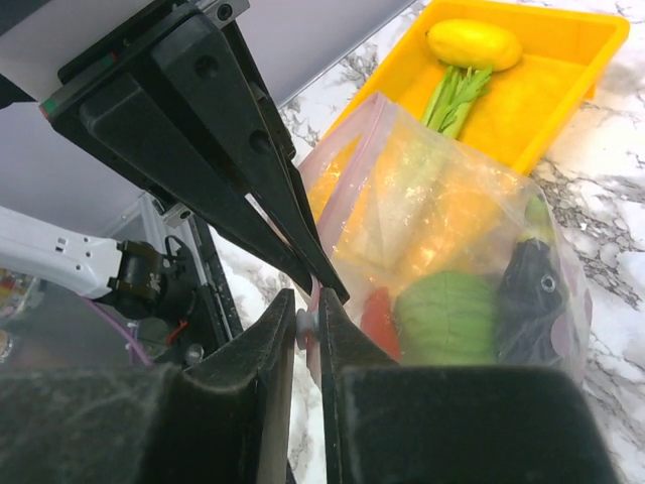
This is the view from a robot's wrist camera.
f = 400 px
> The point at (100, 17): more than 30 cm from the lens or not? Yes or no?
no
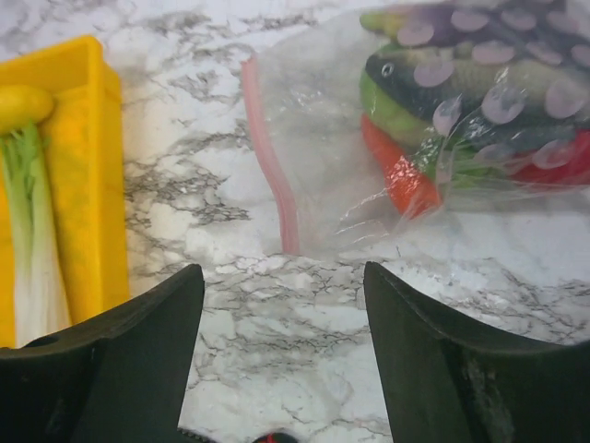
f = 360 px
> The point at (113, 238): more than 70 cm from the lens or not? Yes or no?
no
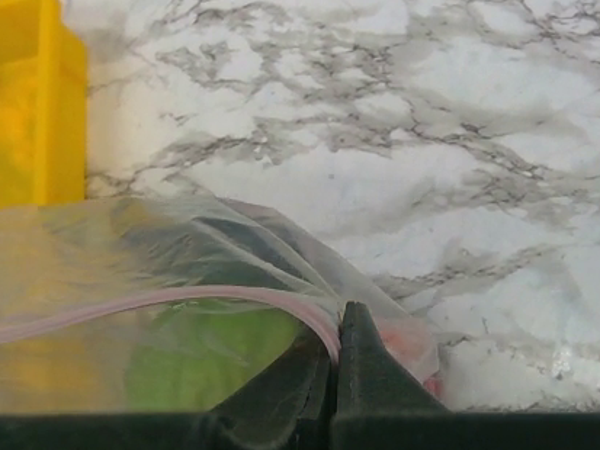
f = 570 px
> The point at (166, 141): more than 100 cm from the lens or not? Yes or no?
no
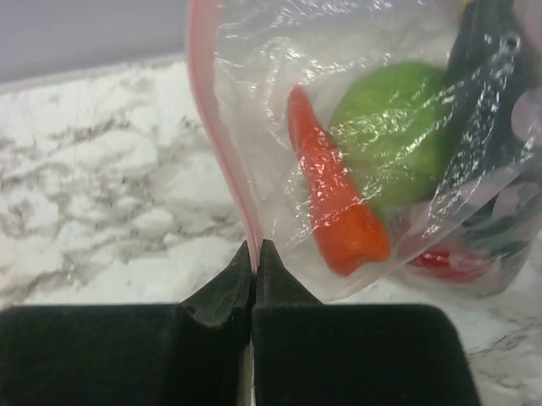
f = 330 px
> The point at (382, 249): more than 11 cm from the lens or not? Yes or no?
yes
